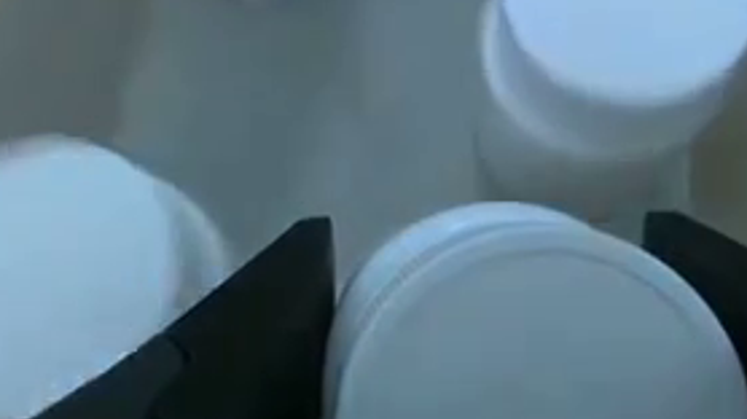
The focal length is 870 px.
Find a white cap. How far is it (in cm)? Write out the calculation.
Pixel: (541, 414)
Edges: (329, 385), (745, 385)
Size in the image = 745 − 329 = 416 px
Real size ≈ 3.5 cm
Distance = focal length × real size ÷ size in the image = 870 × 3.5 ÷ 416 = 7.3 cm
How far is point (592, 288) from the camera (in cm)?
7.4
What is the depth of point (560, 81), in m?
0.12
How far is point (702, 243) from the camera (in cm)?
9.5
